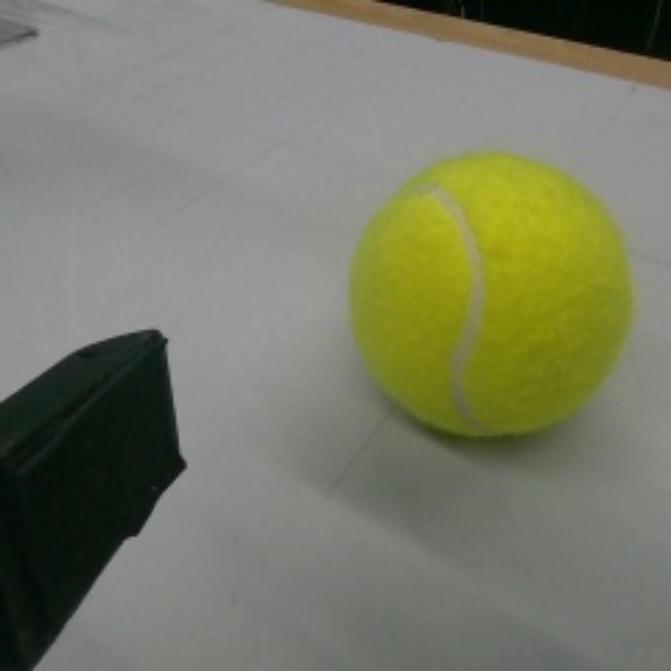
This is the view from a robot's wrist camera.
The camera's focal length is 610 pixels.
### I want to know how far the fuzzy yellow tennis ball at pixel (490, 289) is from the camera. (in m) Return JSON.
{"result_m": 0.116}

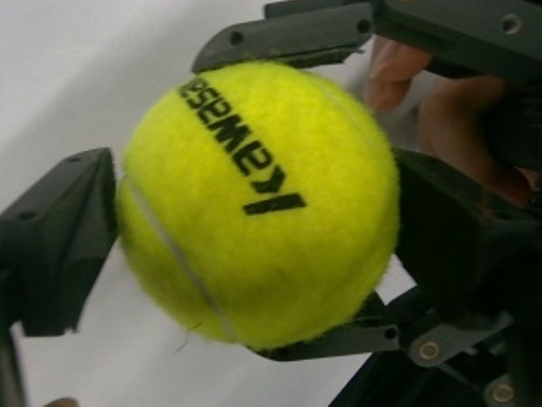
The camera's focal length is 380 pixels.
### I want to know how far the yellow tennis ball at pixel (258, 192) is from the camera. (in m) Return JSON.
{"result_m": 0.077}

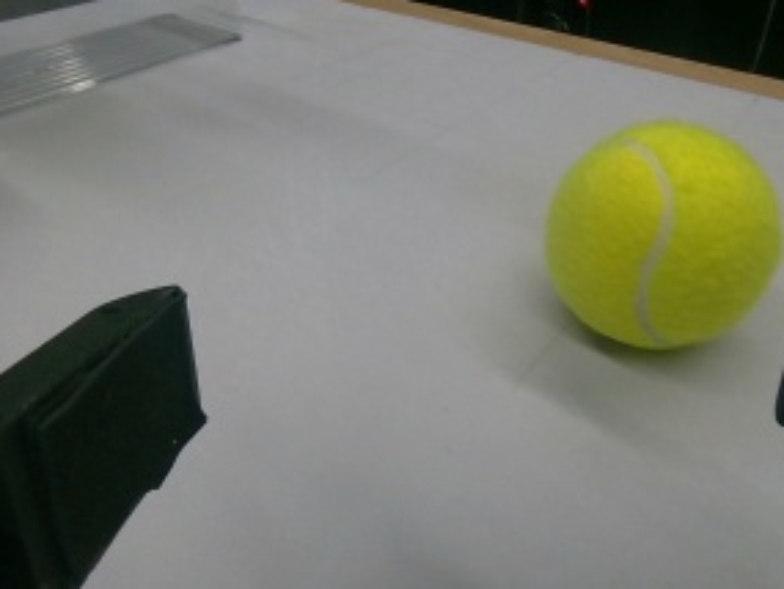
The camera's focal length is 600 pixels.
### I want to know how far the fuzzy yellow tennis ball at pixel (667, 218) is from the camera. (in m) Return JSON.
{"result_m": 0.148}

